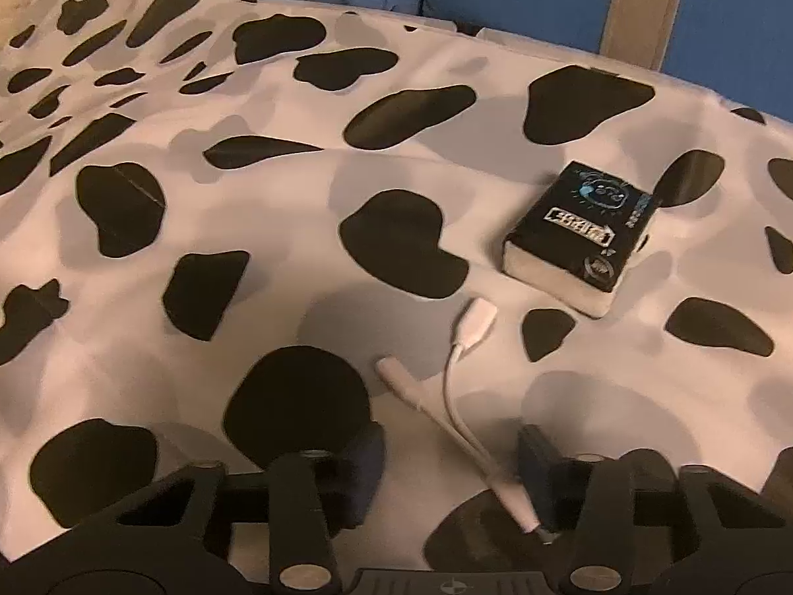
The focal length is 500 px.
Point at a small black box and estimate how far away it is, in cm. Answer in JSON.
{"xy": [582, 239], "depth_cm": 19.9}
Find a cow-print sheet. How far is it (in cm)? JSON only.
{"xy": [196, 190], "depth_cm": 23.5}
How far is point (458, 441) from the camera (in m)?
0.162
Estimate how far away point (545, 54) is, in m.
0.308
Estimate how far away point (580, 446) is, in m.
0.159
